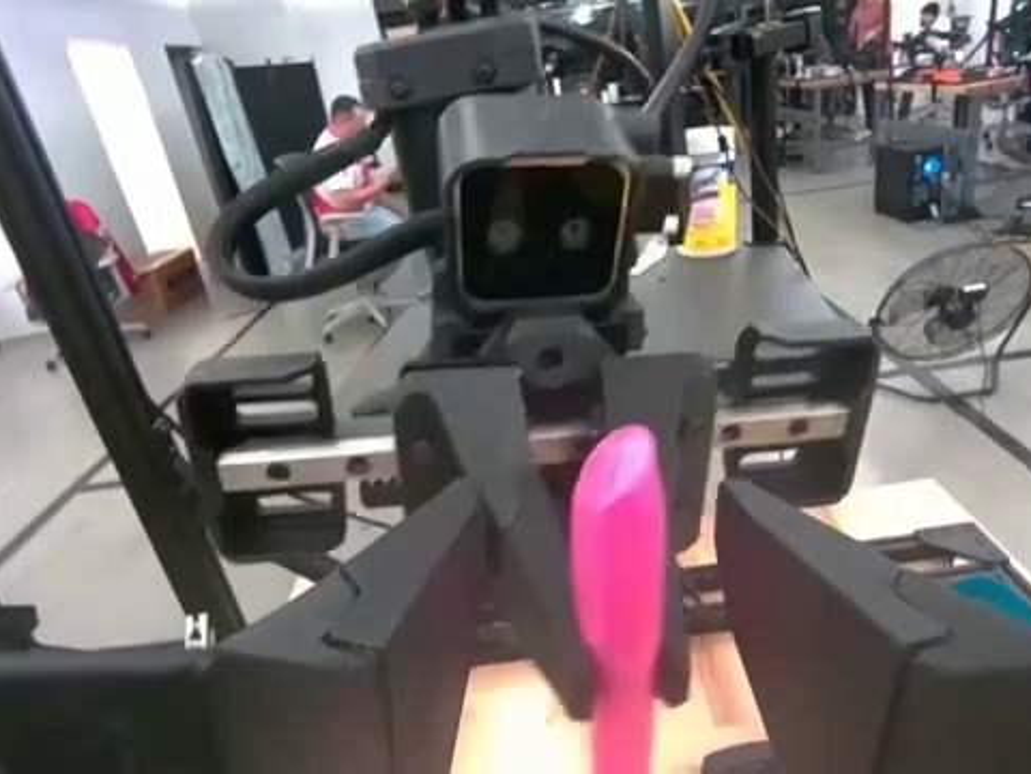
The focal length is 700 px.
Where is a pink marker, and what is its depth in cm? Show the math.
Pixel: (619, 525)
Endpoints: (574, 599), (662, 599)
Span in pixels = 662 - 574 = 88 px
Real span ≈ 1.4 cm
Distance = focal length × real span / span in pixels = 700 × 1.4 / 88 = 11.1 cm
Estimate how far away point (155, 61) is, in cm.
490.2
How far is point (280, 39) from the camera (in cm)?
507.4
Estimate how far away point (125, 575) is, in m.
2.33
